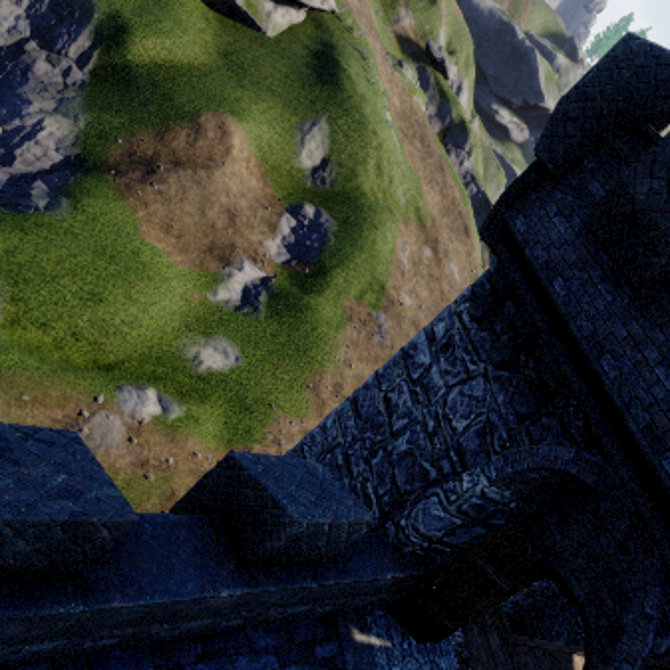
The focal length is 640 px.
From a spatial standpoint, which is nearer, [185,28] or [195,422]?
[195,422]

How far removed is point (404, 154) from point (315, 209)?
1257cm

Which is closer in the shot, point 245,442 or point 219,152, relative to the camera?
point 245,442

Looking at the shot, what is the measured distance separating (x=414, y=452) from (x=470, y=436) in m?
1.08

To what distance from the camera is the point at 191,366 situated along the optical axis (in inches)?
1118

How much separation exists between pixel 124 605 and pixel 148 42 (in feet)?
126

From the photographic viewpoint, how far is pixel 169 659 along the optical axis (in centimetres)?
666

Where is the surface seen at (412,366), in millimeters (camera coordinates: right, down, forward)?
(1318, 553, 10419)

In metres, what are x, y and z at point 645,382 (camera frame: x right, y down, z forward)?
(3.40, 0.50, 6.52)

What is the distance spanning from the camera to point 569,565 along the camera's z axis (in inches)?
311

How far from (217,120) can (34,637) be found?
3584 cm

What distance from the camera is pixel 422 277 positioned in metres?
43.1

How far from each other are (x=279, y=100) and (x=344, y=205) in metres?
7.10

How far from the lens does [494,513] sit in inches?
337

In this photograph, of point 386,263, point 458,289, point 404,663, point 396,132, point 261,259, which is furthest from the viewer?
point 396,132

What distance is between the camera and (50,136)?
114 feet

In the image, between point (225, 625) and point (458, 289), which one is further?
point (458, 289)

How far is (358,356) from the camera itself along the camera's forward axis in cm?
3436

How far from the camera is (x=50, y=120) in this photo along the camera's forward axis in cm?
3504

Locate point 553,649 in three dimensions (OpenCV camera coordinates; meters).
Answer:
(4.39, 6.31, 11.48)

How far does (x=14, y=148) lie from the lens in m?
33.6

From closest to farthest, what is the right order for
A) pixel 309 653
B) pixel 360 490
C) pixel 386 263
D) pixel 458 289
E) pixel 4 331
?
pixel 309 653
pixel 360 490
pixel 4 331
pixel 386 263
pixel 458 289

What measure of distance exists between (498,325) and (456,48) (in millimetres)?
70708
